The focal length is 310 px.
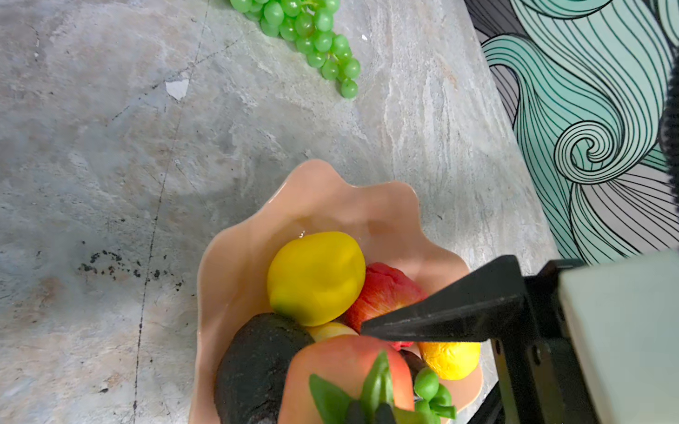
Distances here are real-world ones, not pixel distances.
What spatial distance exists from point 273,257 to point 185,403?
107 millimetres

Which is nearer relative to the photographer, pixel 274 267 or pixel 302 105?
pixel 274 267

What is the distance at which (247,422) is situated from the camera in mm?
141

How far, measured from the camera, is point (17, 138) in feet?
0.694

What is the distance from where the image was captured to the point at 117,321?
208 mm

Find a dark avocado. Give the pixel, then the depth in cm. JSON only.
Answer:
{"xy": [253, 385], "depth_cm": 15.1}

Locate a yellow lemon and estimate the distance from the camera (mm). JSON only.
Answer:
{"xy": [316, 278], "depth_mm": 206}

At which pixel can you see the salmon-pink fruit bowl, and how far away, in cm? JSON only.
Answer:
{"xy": [235, 260], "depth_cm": 20.6}

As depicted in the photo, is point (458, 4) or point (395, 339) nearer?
point (395, 339)

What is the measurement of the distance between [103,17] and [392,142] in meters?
0.280

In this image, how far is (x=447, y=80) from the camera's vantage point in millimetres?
502

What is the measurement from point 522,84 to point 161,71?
63.7 centimetres

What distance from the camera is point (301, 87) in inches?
13.41

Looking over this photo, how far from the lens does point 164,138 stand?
0.256 meters

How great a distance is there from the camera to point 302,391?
4.09 inches

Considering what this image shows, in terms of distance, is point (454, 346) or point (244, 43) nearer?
point (454, 346)

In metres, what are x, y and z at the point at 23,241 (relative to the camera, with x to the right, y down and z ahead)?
(-0.183, 0.017, 0.198)

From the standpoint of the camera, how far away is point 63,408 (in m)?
0.184

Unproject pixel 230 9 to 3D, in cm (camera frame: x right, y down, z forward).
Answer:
(-10.1, -17.8, 32.1)

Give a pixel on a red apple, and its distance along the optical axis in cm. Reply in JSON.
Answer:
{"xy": [384, 293], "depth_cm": 23.5}

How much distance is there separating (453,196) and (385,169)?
124 millimetres
